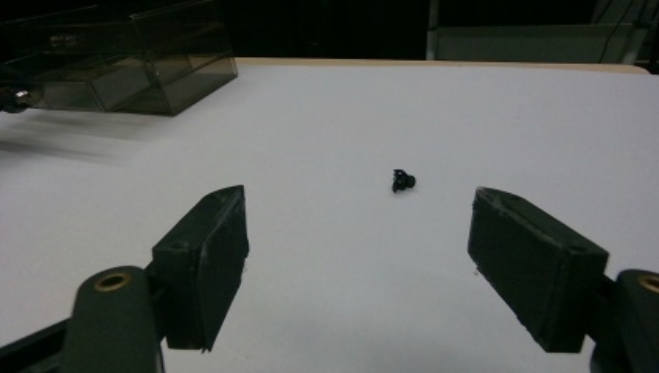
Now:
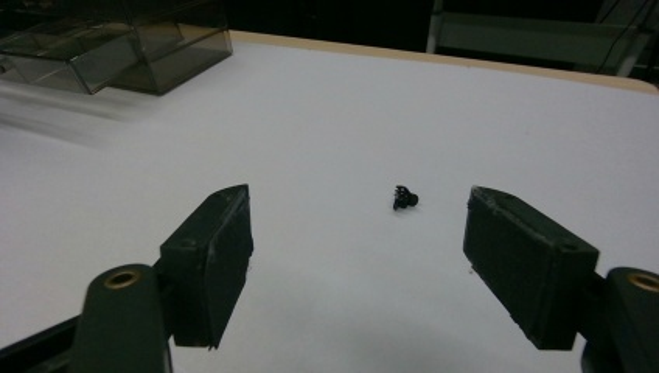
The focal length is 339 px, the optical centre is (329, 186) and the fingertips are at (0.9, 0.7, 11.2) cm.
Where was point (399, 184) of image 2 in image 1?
[397, 168]
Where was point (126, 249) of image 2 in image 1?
[131, 253]
